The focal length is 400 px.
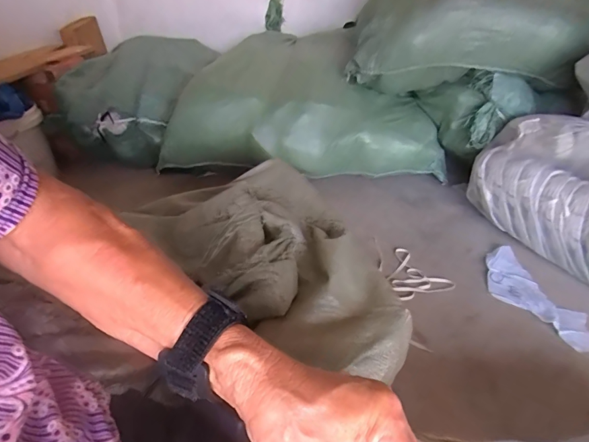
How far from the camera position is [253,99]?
1349 millimetres

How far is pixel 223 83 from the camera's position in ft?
4.814

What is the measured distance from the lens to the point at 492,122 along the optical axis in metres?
1.118

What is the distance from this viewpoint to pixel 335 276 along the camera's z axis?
662 mm

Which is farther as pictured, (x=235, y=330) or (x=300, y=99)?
(x=300, y=99)

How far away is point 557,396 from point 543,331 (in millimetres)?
137

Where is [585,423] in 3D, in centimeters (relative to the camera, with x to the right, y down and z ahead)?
(48.7, 33.8, 65.4)

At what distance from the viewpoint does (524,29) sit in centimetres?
106.9

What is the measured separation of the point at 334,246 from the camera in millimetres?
700

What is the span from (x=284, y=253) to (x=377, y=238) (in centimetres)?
51.8

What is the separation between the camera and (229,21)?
83.95 inches

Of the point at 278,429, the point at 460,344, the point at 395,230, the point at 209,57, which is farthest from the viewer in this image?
the point at 209,57

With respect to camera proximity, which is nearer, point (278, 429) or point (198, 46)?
point (278, 429)

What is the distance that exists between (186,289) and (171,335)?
0.091 feet

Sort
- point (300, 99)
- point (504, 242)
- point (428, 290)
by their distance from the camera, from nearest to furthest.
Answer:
1. point (428, 290)
2. point (504, 242)
3. point (300, 99)

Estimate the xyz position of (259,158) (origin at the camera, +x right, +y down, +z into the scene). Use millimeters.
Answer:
(-109, -197, 1252)

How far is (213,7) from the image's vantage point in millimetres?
2148

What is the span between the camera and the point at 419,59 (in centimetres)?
123.7

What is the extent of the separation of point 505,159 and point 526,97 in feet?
0.771

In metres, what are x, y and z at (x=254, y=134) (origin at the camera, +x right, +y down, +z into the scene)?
(-0.121, -0.265, 1.228)

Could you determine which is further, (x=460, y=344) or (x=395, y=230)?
(x=395, y=230)

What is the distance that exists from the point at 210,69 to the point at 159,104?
10.43 inches

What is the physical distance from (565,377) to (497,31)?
0.884m
